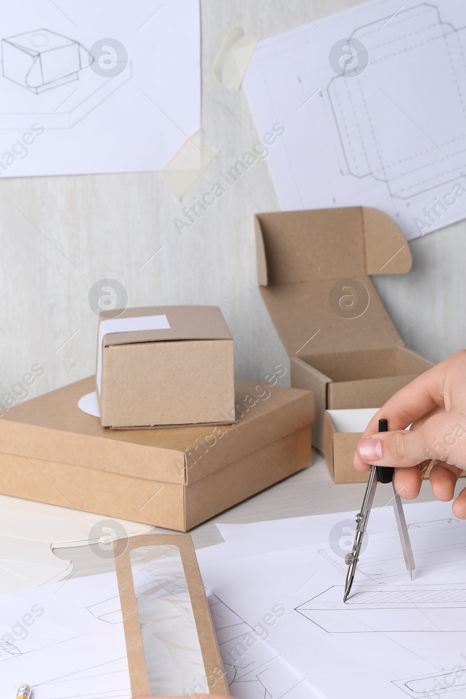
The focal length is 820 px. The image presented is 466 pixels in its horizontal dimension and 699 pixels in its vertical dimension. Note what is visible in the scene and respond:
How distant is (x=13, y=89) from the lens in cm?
117

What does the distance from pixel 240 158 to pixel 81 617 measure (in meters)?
0.83

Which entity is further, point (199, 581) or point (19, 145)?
point (19, 145)

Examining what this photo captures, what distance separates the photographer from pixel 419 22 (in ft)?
4.63

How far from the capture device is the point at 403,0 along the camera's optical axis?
1.40m

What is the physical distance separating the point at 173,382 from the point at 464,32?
2.91 ft

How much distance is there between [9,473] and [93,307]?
357 millimetres

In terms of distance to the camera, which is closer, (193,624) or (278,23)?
(193,624)

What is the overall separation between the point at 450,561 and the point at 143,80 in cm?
82

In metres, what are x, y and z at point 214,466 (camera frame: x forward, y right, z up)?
(0.91, -0.02, -0.13)

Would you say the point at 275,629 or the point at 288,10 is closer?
the point at 275,629

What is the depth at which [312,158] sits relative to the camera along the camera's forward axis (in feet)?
4.49

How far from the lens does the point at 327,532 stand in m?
0.88

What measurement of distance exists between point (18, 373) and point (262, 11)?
0.67 m

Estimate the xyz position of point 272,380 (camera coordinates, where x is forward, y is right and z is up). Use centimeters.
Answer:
(140, 7, -5)

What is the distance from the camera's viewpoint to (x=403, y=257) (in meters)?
1.36

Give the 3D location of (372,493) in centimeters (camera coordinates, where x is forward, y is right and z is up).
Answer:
(79, 14, -14)

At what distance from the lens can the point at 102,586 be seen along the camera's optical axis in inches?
29.8

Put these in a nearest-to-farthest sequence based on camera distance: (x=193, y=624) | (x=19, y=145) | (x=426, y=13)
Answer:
(x=193, y=624) → (x=19, y=145) → (x=426, y=13)

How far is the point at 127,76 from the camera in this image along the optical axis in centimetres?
122

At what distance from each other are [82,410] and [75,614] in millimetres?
346

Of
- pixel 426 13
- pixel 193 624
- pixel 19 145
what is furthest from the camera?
pixel 426 13

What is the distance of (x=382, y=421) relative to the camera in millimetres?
817
